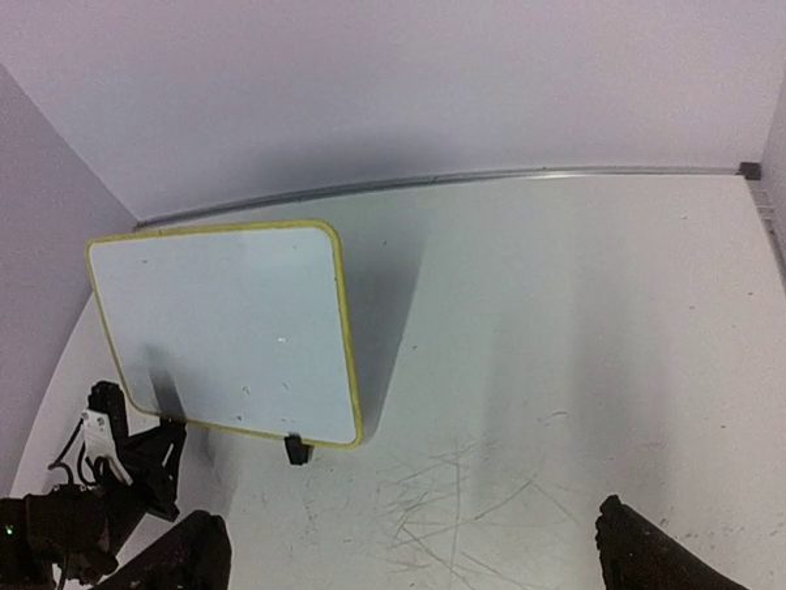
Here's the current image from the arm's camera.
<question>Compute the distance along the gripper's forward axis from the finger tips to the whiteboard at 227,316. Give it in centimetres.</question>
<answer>26.7 centimetres.</answer>
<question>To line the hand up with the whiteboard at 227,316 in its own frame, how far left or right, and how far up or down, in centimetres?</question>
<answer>Left 15.9 centimetres; down 7.8 centimetres.</answer>
